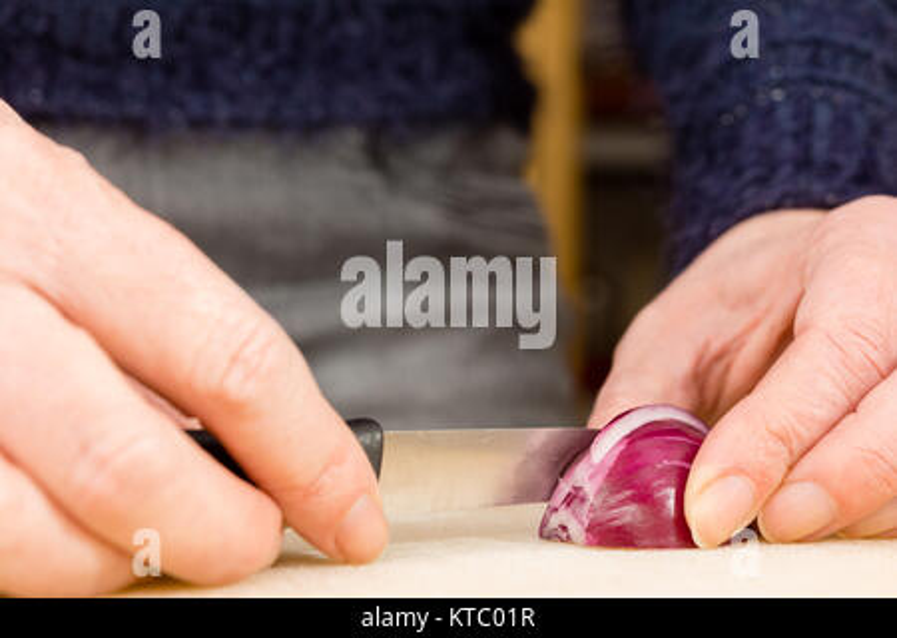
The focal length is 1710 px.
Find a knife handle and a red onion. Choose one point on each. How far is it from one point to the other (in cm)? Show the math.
Knife handle: pixel (355, 425), depth ~ 47.7 cm
Red onion: pixel (628, 483), depth ~ 48.2 cm
Offset in the image plane ~ 7.9 cm
Depth offset = 48.2 - 47.7 = 0.5 cm
Total distance = sqrt(offset in the image plane**2 + depth offset**2) = sqrt(7.9**2 + 0.5**2) = 7.9 cm
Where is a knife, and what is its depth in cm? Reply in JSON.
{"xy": [455, 463], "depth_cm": 49.6}
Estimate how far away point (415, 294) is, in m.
0.73
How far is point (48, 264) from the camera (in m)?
0.44
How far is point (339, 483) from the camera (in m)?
0.45
